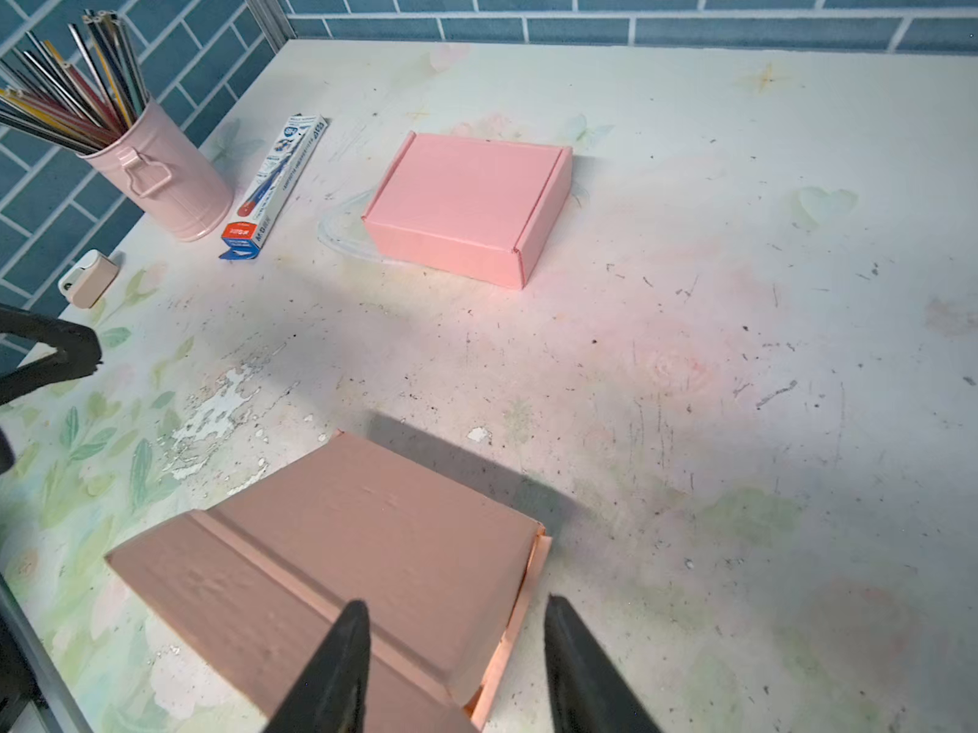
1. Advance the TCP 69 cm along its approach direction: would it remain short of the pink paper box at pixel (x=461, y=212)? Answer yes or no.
no
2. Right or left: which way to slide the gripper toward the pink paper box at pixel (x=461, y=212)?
right
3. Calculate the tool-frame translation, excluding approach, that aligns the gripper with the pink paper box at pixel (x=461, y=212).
right 1.4 cm; up 5.3 cm
